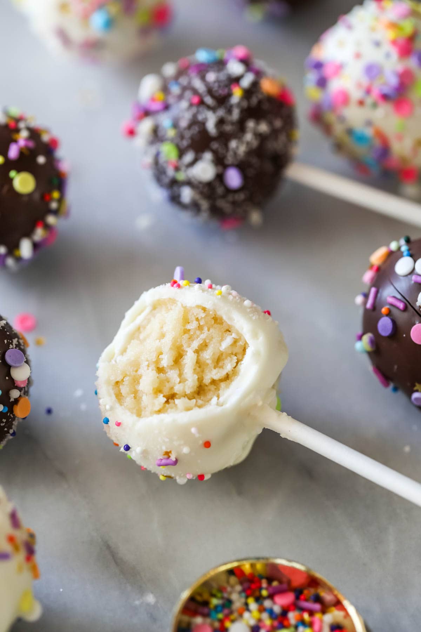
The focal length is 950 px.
Question: What's the range from the camera to the spot at <58, 525>? Answer in cm. Leave out the unit.
Answer: 20.1

Question: Depth of the blurred background cake pop located at <215, 132> from the viewer? Answer in cm. Leave out the unit.
Answer: 21.4

Question: At what distance from the camera does the white chocolate cake pop located at <190, 378> appear? Answer in cm. Leave out the unit.
Answer: 18.2

Question: Judging from the image, how far is the white chocolate cake pop located at <190, 378> from the spot at <119, 4>? Answer in cm. Leave out the unit.
Answer: 10.9

Question: Which of these is closer to the viewer: the spot at <119, 4> or the spot at <153, 351>?
Answer: spot at <153, 351>

Question: Would the spot at <37, 200> be more than 10 centimetres from the camera in this shot?
Answer: yes

